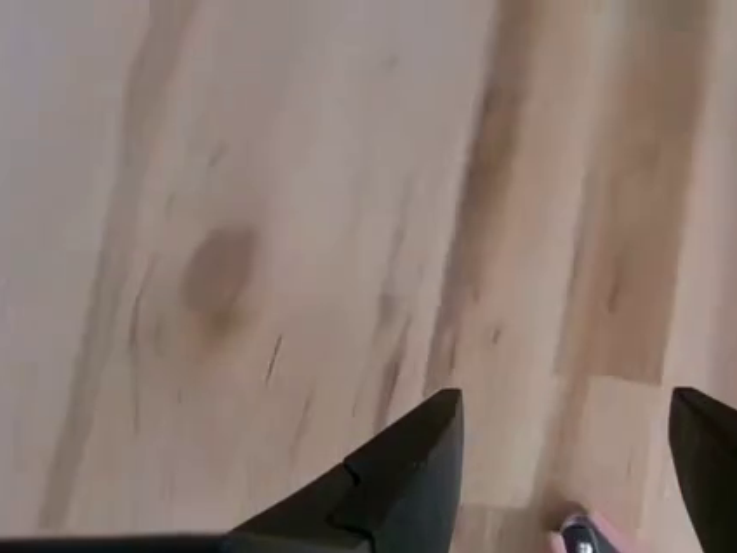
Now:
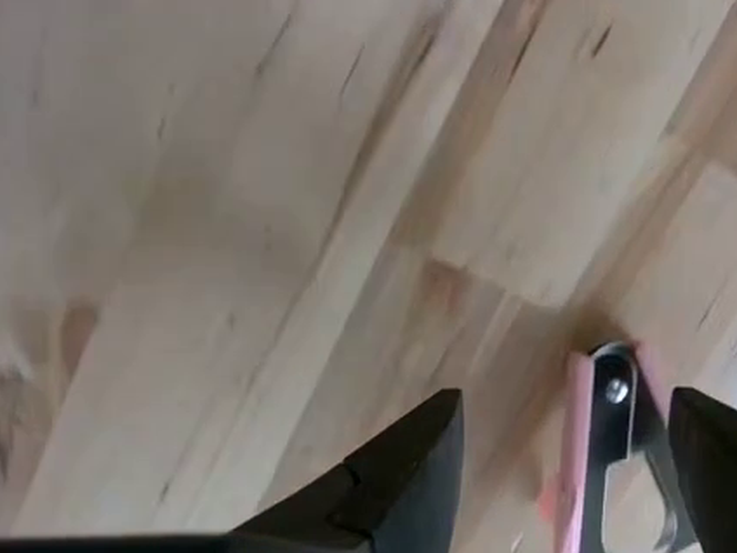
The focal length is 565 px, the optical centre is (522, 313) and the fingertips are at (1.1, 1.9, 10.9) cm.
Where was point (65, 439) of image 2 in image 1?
out of view
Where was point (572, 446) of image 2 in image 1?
out of view
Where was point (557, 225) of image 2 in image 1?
[508, 450]
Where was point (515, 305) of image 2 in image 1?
[498, 513]
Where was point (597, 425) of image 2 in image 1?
out of view
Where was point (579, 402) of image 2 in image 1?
out of view
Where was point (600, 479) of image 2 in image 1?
out of view
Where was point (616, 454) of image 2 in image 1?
out of view
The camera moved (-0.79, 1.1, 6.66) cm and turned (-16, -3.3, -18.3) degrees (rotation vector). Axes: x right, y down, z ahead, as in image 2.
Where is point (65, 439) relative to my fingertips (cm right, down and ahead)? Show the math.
Same point in image 1: out of view, so can't triangulate
Depth: about 11.6 cm
Right of the camera = (x - centre x) * depth / focal length = (65 - 522) * 11.6 / 565 = -9.4 cm
Down from the camera = (y - centre y) * depth / focal length = (439 - 313) * 11.6 / 565 = 2.6 cm
From the fingertips = (right, down, depth) - fingertips = (-9.4, 2.6, 11.6) - (1.1, 1.9, 10.9) = (-10.5, 0.7, 0.7) cm
Between the fingers? no
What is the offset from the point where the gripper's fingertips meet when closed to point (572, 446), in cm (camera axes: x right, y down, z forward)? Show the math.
Same point in image 1: out of view, so can't triangulate
Depth: about 13.2 cm
Right of the camera = (x - centre x) * depth / focal length = (572 - 522) * 13.2 / 565 = 1.2 cm
Down from the camera = (y - centre y) * depth / focal length = (446 - 313) * 13.2 / 565 = 3.1 cm
From the fingertips = (right, down, depth) - fingertips = (1.2, 3.1, 13.2) - (1.1, 1.9, 10.9) = (0.1, 1.2, 2.3) cm
Between the fingers? no
